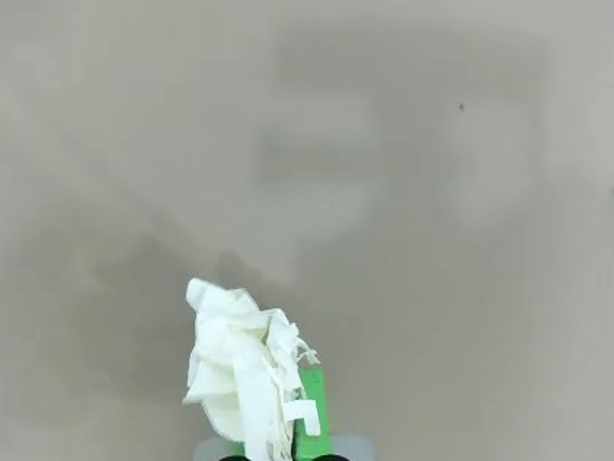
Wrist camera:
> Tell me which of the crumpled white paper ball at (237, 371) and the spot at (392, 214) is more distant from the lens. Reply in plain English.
Of the crumpled white paper ball at (237, 371) and the spot at (392, 214), the camera is farther from the spot at (392, 214).
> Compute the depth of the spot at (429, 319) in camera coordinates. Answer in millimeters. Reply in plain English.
In this image, the depth of the spot at (429, 319) is roughly 155 millimeters.
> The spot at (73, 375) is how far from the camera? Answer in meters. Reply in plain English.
The distance between the lens and the spot at (73, 375) is 0.170 meters.
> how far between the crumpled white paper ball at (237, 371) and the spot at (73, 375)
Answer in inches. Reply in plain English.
The distance of the crumpled white paper ball at (237, 371) from the spot at (73, 375) is about 3.3 inches.
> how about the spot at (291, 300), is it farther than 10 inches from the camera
No
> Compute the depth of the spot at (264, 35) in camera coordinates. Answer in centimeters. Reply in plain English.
The depth of the spot at (264, 35) is 14.8 centimeters.
